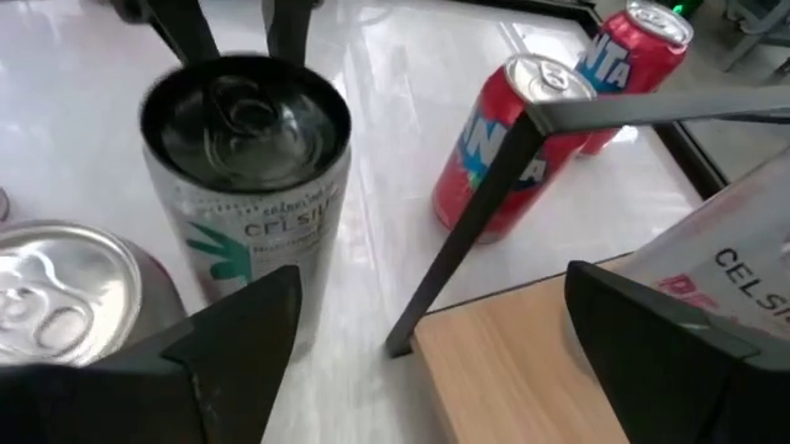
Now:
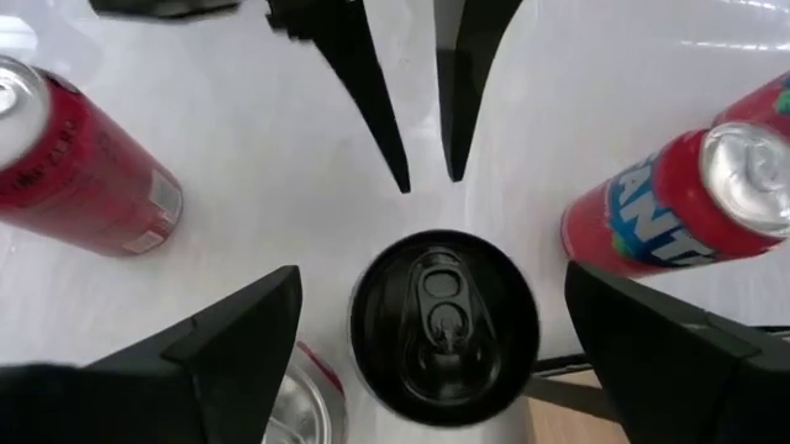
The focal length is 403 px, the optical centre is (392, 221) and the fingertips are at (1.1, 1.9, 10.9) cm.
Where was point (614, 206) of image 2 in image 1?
[462, 150]
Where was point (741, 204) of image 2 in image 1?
[543, 96]
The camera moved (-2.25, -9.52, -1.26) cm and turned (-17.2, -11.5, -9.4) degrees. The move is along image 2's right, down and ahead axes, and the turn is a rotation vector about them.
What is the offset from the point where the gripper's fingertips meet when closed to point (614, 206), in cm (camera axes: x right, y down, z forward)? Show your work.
Same point in image 1: (462, 150)
Lens distortion: small
Corrected for the turn = (462, 150) rotated by (17.2, 11.5, 9.4) degrees = (586, 27)
Parallax in y = 27 - 206 = -179 px
Pixels from centre = 27 - 221 = -194 px
Depth = (focal length * move down - pixels from centre * move ahead) / parallax = (403 * (-9.52) - (-194) * (-1.26)) / (-179) = (-3836.56 - 244.44) / (-179) = -4081 / (-179) = 22.8 cm
Right of the camera = (x - centre x) * depth / focal length = (614 - 392) * 22.8 / 403 = 12.6 cm
Down from the camera = (y - centre y) * depth / focal length = (206 - 221) * 22.8 / 403 = -0.8 cm
Offset = (right, down, depth) - fingertips = (12.6, -0.8, 22.8) - (1.1, 1.9, 10.9) = (11.5, -2.7, 11.9) cm
Between the fingers? no
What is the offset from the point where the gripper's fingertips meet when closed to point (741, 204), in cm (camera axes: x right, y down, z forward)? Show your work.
Same point in image 1: (543, 96)
Lens distortion: small
Corrected for the turn = (543, 96) rotated by (17.2, 11.5, 9.4) degrees = (715, -37)
Parallax in y = -37 - 204 = -241 px
Pixels from centre = -37 - 221 = -258 px
Depth = (focal length * move down - pixels from centre * move ahead) / parallax = (403 * (-9.52) - (-258) * (-1.26)) / (-241) = (-3836.56 - 325.08) / (-241) = -4161.64 / (-241) = 17.3 cm
Right of the camera ~ 15.2 cm
Down from the camera ~ -0.7 cm
Offset = (right, down, depth) - fingertips = (15.2, -0.7, 17.3) - (1.1, 1.9, 10.9) = (14.1, -2.6, 6.4) cm
Between the fingers? no
